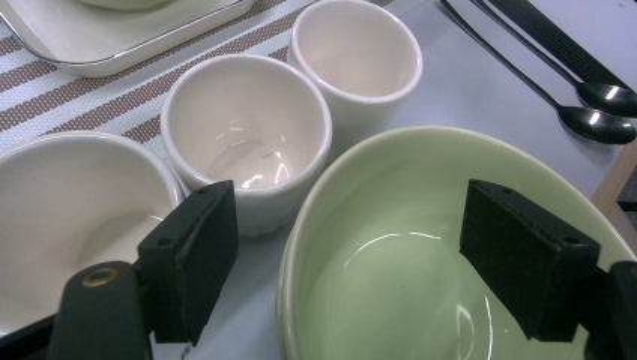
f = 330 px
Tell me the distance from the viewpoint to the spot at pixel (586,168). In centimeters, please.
24.2
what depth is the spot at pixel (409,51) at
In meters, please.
0.158
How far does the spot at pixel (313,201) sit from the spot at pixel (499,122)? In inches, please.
8.1
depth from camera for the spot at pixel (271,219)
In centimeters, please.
14.7
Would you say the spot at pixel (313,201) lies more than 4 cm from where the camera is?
Yes
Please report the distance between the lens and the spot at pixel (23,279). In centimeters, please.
11.2
